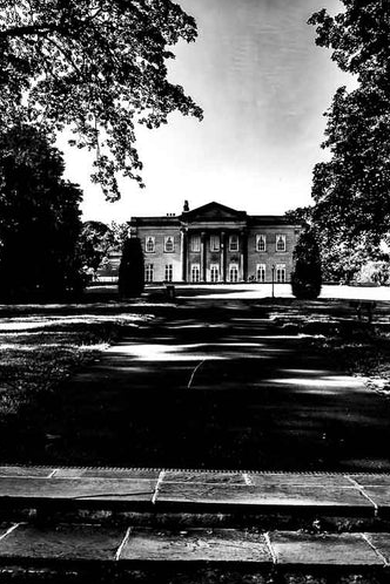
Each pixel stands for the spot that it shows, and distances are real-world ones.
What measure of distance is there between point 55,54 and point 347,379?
9885 mm

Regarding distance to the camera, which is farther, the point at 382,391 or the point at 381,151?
the point at 381,151

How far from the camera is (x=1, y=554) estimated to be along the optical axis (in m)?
2.80

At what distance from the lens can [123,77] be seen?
11.4 m

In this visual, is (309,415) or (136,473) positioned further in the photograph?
(309,415)

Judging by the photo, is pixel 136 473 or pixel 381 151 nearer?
pixel 136 473

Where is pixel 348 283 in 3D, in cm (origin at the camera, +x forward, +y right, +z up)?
(7572, 2309, 134)

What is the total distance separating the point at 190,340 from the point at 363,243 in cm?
786

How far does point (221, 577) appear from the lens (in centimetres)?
275

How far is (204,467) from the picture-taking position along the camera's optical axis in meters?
4.25

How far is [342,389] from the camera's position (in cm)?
758

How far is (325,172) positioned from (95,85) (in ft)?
27.7

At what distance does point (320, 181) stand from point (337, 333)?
5.29 metres

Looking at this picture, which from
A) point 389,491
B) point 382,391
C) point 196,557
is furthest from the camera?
point 382,391

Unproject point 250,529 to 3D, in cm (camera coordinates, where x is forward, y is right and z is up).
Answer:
(317, 35, -151)

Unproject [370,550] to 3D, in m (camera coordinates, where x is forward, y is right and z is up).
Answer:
(2.95, 1.03, -1.52)

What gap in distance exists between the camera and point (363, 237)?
17.3 m

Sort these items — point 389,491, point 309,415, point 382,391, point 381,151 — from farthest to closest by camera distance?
1. point 381,151
2. point 382,391
3. point 309,415
4. point 389,491

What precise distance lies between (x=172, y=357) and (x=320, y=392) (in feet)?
12.4

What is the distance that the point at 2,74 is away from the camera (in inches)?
422

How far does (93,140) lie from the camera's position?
12.9 meters

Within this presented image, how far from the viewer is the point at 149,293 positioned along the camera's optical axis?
4143 centimetres

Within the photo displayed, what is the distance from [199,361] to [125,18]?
24.8 feet
